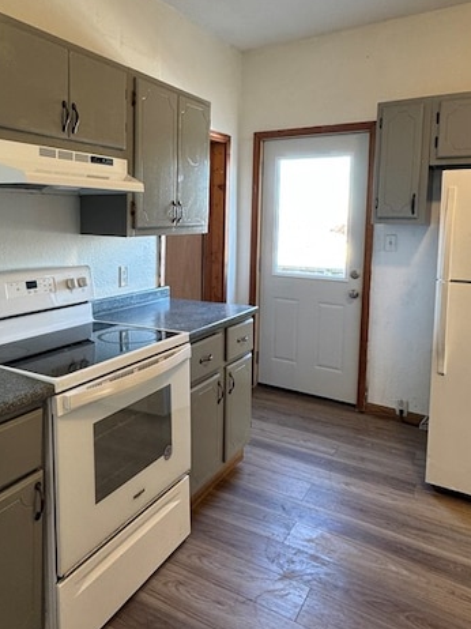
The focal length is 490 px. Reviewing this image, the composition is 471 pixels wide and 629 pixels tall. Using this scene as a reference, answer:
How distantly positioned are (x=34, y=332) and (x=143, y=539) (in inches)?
36.8

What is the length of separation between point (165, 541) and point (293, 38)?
11.3ft

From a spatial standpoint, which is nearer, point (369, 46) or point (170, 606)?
point (170, 606)

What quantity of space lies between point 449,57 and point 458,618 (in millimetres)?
3063

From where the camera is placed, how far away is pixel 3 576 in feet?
4.64

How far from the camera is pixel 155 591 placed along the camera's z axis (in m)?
2.03

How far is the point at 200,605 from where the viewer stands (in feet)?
6.55

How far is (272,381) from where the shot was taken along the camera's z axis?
4.25m

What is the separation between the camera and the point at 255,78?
12.5 feet

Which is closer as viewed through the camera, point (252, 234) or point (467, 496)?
point (467, 496)

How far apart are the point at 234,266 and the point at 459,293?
1.84 m

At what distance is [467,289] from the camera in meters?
2.65

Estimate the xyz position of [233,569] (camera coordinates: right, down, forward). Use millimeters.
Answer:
(-31, 1046, 2198)

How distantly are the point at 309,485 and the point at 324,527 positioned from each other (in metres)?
0.37

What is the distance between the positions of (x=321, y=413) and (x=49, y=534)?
2.60m

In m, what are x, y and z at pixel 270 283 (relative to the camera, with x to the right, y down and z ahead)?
(0.26, -0.28, 4.11)

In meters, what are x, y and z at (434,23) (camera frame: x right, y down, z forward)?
(1.29, -1.93, 3.21)

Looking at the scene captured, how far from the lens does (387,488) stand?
294 centimetres

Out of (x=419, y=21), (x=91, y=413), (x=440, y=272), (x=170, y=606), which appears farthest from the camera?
(x=419, y=21)

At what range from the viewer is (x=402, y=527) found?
260 cm

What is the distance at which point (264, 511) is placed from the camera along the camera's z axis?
2631 millimetres

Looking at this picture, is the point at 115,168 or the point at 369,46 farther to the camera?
the point at 369,46

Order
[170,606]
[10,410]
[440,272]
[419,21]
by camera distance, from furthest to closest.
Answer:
[419,21]
[440,272]
[170,606]
[10,410]
